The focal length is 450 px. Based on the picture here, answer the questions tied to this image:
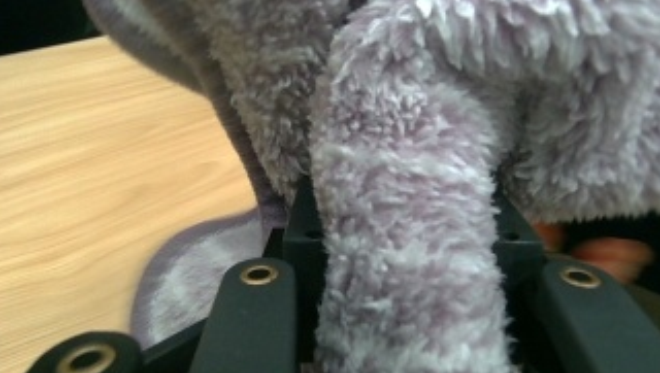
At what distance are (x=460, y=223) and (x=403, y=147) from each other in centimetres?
1.5

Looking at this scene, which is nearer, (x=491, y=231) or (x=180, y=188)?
(x=491, y=231)

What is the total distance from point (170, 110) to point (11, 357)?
188 mm

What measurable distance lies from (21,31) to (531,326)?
172.7 centimetres

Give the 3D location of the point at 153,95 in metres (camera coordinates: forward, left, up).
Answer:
(0.342, 0.133, 0.069)

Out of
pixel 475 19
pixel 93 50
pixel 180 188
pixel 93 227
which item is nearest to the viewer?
pixel 475 19

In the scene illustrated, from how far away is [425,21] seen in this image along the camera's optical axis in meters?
0.068

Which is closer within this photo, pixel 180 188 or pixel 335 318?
pixel 335 318

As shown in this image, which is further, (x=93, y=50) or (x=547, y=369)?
(x=93, y=50)

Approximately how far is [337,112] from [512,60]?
0.093 ft

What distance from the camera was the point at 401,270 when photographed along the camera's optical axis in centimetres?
6.7

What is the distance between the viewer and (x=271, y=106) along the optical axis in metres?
0.098

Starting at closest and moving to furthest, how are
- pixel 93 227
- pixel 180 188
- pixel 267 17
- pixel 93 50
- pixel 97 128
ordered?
pixel 267 17, pixel 93 227, pixel 180 188, pixel 97 128, pixel 93 50

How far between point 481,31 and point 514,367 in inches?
2.13

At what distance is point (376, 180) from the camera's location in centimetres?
7.0

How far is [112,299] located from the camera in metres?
0.209

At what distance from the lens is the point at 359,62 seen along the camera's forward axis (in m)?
0.071

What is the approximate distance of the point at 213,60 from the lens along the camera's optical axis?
0.099m

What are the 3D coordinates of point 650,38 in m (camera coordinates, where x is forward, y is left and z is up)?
(0.061, -0.046, 0.021)

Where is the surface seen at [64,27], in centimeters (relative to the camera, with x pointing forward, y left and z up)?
(138.1, 81.1, 48.7)

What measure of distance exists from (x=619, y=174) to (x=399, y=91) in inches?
1.58

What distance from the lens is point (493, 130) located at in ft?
0.240

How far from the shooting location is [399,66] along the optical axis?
0.230 ft
